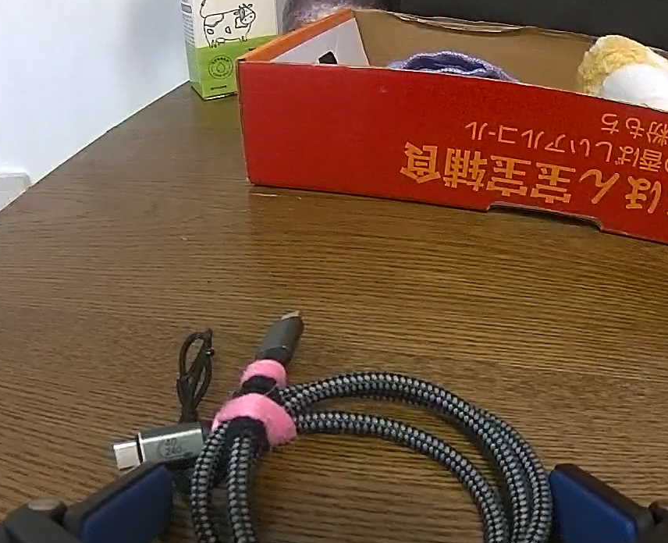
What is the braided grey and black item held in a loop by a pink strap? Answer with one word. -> Cable
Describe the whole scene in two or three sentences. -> A coiled braided cord lies on a brown wood-grain table, between two blue-padded gripper jaws at the bottom of the view. Behind it is an open red box with upside-down yellow Asian lettering, with some soft-looking purple and yellow-and-white items inside. A green and white carton with a cow drawing stands at the back left, near a white wall.
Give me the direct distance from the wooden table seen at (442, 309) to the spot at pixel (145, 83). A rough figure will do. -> 58 cm
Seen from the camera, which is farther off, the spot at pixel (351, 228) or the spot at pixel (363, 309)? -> The spot at pixel (351, 228)
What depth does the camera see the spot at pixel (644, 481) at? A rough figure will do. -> 15 cm
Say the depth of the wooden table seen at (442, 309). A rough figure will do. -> 22 cm
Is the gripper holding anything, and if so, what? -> Nothing clearly gripped; its jaws are open.
